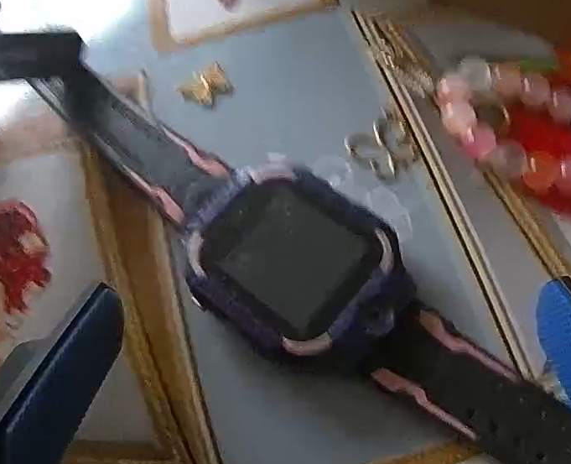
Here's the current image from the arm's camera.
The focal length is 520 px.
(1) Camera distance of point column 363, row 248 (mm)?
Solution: 145 millimeters, roughly.
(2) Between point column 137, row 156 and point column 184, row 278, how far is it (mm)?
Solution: Straight line: 47 millimeters.
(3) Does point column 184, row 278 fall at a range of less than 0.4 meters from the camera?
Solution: Yes
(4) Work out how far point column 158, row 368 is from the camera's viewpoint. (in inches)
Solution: 6.2 inches or so.
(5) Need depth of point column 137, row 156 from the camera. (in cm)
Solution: 17.6 centimeters, roughly.
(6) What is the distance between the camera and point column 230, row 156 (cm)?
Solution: Around 18.2 centimeters.
